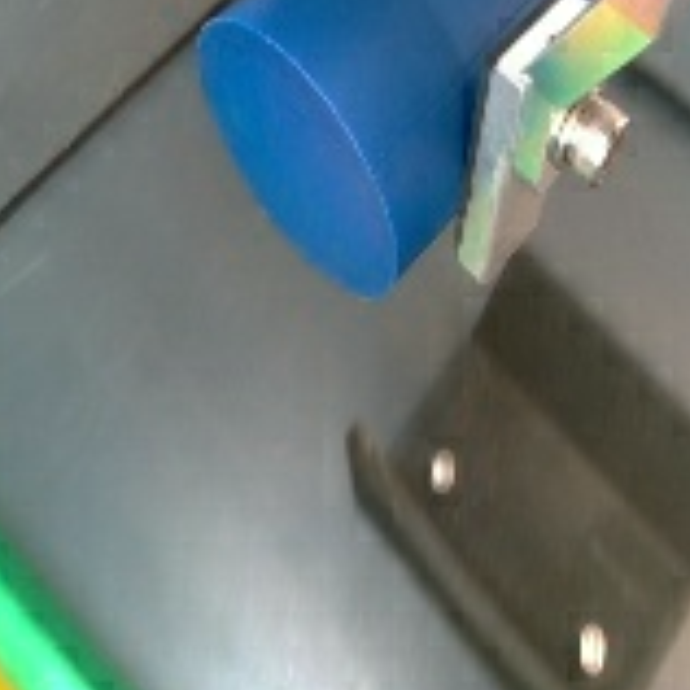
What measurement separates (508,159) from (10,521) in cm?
27.6

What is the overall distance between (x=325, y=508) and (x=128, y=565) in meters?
0.09

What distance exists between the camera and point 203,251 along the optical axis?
0.34 m

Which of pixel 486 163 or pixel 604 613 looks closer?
pixel 486 163

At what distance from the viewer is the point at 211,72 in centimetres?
13.8

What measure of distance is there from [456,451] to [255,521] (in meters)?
0.09

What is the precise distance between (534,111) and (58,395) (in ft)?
0.92

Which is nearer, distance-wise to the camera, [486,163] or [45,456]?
[486,163]

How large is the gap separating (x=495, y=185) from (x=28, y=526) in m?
0.27

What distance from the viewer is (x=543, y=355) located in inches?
11.61

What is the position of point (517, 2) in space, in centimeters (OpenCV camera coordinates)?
(3.4, -5.1, 13.2)

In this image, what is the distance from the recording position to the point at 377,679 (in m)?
0.28

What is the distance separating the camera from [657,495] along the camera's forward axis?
0.917 feet

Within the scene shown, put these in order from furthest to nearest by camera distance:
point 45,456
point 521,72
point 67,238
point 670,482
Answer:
point 67,238, point 45,456, point 670,482, point 521,72

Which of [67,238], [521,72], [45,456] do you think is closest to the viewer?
[521,72]

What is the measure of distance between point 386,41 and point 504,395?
0.672 ft

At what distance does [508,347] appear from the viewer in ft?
1.00

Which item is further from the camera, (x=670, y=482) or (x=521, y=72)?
(x=670, y=482)

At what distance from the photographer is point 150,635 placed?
0.29 m

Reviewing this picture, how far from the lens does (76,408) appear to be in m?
0.32

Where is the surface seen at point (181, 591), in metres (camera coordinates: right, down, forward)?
(-0.069, 0.078, 0.296)

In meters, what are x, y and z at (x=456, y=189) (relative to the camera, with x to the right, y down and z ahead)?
(0.021, -0.022, 0.130)

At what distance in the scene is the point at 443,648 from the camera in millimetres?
284
